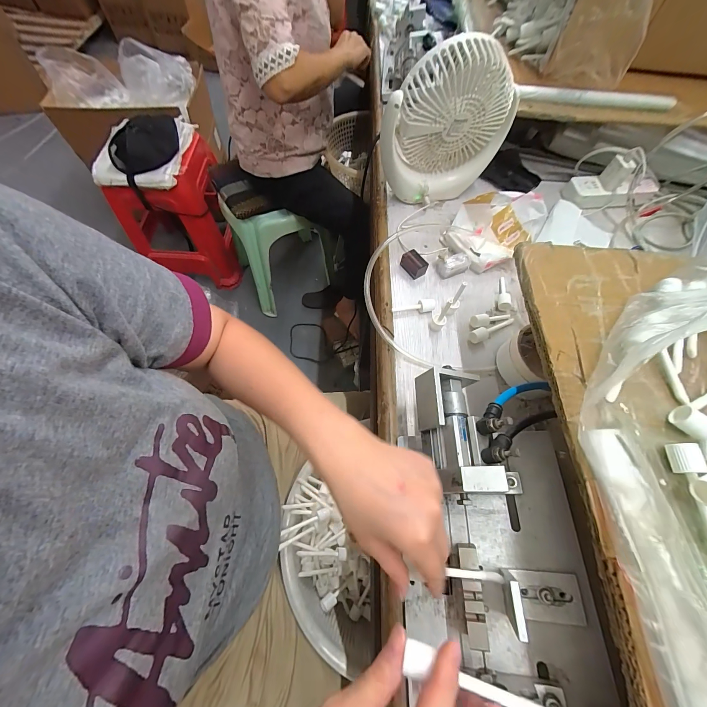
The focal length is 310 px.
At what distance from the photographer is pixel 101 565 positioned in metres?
0.17

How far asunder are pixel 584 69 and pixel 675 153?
23.3 cm

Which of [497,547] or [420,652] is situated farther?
[497,547]

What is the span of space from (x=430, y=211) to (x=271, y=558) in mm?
600

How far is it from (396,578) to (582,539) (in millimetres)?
196

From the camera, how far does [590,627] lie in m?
0.25

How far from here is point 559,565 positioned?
0.28m

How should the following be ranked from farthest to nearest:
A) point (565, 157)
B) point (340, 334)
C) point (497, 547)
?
point (340, 334) > point (565, 157) > point (497, 547)

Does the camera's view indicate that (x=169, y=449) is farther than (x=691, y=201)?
No

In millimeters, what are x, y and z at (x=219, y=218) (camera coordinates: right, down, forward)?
(-626, -629, 1436)

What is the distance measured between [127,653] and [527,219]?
2.076 feet

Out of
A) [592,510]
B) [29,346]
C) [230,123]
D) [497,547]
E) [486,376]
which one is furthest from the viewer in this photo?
[230,123]

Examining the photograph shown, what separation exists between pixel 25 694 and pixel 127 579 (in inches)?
1.81

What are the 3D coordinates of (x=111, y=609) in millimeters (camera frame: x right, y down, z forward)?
(-127, 134, 162)

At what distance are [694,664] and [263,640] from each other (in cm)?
42.0

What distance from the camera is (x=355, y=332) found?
1.17 m

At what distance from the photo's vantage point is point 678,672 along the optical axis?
0.17 metres

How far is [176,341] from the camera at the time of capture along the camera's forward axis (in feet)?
0.81

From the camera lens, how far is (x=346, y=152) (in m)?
0.99

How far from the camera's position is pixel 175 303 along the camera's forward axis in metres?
0.25

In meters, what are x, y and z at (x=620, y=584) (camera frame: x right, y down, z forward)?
(0.169, 0.146, 0.196)

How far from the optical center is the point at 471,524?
30.9 cm

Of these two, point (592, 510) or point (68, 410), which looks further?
point (592, 510)
